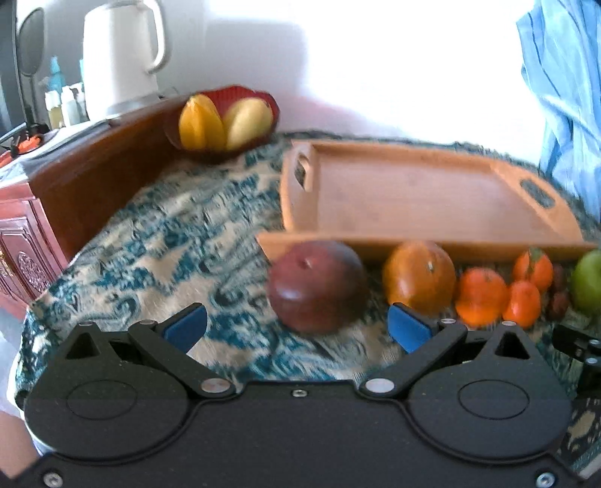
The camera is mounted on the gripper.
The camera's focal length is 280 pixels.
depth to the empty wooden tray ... 30 cm
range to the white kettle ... 36 cm
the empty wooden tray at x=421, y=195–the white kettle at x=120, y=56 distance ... 56 cm
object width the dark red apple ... 6 cm
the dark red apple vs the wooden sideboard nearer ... The dark red apple
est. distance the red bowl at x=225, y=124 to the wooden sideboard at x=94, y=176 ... 24 cm
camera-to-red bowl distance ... 44 cm
